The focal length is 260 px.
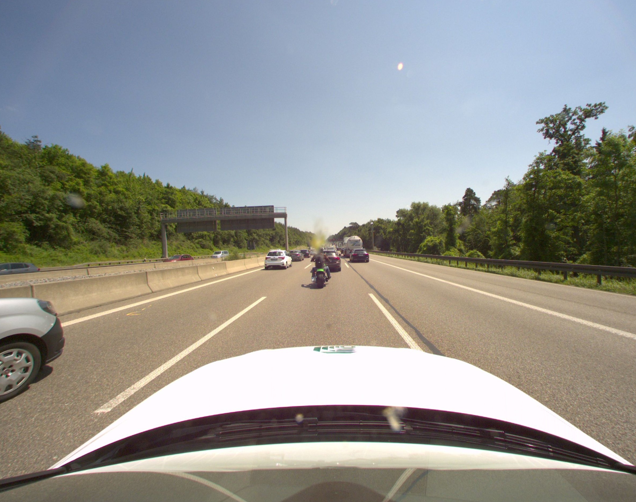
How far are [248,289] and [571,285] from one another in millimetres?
12176

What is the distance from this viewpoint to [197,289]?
10.7 meters

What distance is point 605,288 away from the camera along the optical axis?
826cm

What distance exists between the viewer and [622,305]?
5990 mm

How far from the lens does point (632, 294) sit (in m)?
7.19

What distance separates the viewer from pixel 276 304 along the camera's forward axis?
7.36 m

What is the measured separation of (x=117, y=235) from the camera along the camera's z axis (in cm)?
4660

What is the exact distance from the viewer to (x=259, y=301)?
7.80 meters

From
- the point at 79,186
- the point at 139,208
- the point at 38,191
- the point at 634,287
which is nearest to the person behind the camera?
the point at 634,287

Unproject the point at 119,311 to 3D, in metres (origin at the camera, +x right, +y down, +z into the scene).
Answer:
(-5.18, 1.56, 7.10)

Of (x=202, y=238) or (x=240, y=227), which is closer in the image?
(x=240, y=227)

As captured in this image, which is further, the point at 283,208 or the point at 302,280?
the point at 283,208

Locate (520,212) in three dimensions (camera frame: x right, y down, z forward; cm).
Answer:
(2417, -454, 2965)

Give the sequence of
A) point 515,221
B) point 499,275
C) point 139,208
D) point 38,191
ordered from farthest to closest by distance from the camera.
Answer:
point 139,208
point 38,191
point 515,221
point 499,275

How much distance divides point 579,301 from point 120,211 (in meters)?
56.2

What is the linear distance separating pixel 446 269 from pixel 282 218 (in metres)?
32.5

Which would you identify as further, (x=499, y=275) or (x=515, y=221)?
(x=515, y=221)

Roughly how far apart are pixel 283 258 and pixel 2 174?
3456 cm

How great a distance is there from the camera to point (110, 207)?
147ft

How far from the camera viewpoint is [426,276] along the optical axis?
13.2m

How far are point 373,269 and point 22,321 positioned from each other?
16799 mm

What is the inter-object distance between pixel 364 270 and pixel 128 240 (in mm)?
47696

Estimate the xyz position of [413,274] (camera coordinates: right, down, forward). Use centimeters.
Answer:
(535, 131, 1421)
